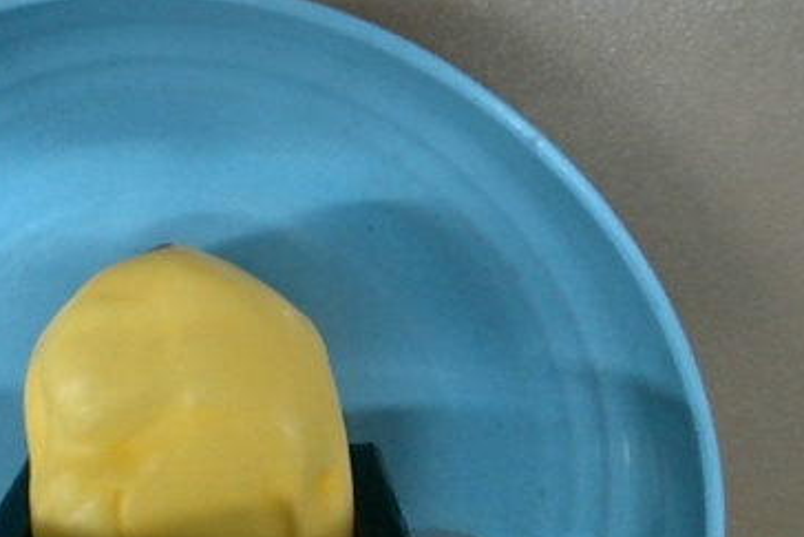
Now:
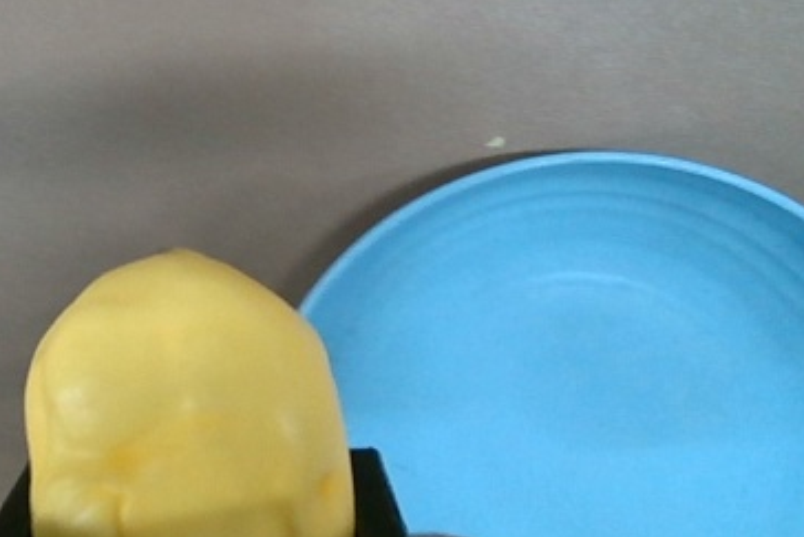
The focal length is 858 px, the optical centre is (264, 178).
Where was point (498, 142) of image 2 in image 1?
out of view
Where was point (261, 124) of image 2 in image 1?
out of view
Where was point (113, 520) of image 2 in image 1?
moved
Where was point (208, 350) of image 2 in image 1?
moved
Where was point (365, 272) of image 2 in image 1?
out of view
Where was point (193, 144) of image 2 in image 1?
out of view
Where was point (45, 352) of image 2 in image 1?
moved
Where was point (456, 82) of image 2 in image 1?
out of view
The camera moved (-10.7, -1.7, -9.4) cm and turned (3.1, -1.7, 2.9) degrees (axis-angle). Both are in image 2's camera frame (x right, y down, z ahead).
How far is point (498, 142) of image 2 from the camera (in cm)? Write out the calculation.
Same point in image 1: out of view, so can't triangulate
Depth ≈ 26.2 cm
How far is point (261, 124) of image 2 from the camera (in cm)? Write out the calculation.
Same point in image 1: out of view, so can't triangulate
Depth ≈ 27.3 cm
